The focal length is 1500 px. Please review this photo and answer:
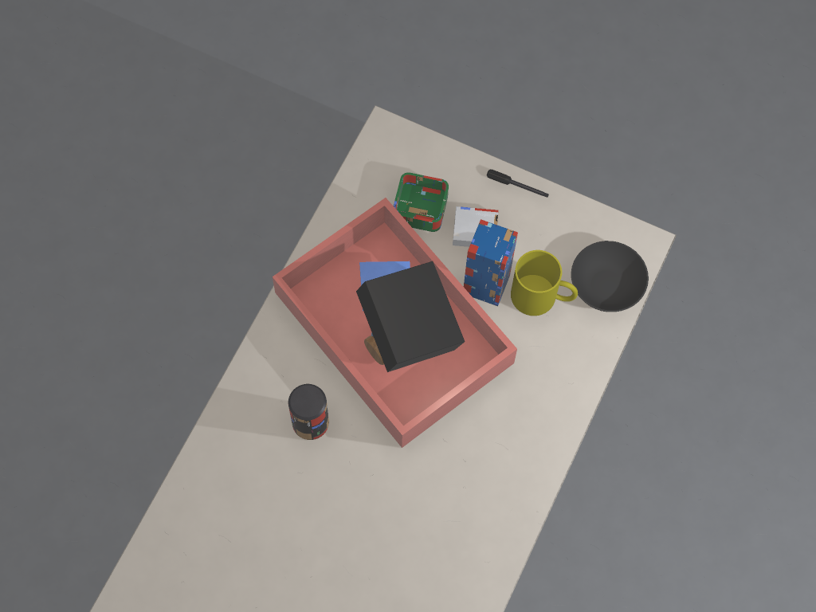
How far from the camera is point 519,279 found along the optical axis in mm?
2799

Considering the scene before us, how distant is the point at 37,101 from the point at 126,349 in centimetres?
70.6

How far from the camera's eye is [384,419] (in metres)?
2.655

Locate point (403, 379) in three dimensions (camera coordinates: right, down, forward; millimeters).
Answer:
(-8, 133, 2724)

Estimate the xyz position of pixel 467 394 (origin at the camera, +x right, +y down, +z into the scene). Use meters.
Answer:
(0.106, 0.159, 2.693)

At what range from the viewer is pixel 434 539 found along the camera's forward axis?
8.584ft

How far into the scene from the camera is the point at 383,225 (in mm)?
2841

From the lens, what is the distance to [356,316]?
2769 millimetres

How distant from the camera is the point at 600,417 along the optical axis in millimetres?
3427

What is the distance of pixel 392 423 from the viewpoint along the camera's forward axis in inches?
103.07

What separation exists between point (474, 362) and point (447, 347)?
111 millimetres

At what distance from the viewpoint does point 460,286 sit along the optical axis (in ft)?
8.913

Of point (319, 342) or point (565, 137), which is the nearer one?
point (319, 342)

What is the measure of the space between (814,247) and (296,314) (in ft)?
4.789

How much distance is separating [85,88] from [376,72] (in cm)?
72.4

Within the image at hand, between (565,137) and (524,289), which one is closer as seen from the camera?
(524,289)

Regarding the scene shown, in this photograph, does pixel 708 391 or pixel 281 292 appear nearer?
pixel 281 292
